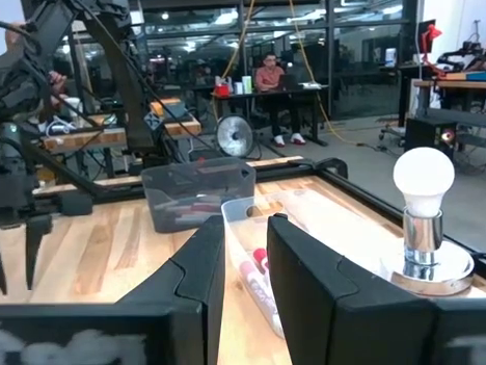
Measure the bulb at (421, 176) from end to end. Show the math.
Physical size ≈ 7.2 cm
Edge pixels: (406, 208), (435, 149)
Size in the image = √((435 − 406)² + (208 − 149)²) = 66 px
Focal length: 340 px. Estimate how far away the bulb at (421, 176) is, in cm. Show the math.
Depth = focal length × physical size ÷ size in the image = 340 × 7.2 ÷ 66 = 37.1 cm
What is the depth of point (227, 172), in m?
0.56
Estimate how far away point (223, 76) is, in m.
3.81
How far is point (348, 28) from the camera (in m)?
4.18
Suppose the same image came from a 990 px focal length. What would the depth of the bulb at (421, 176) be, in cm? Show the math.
Depth = focal length × physical size ÷ size in the image = 990 × 7.2 ÷ 66 = 108.0 cm
